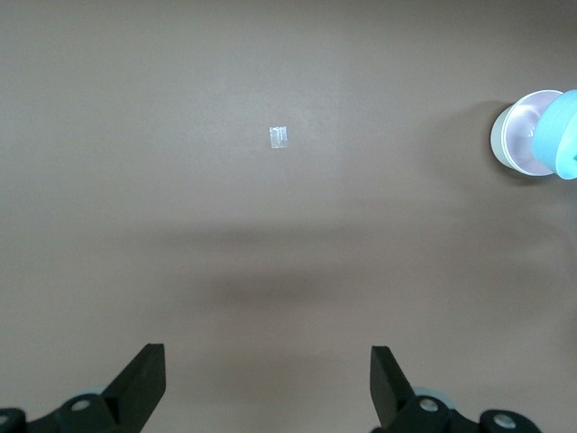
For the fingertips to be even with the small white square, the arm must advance 36 cm.
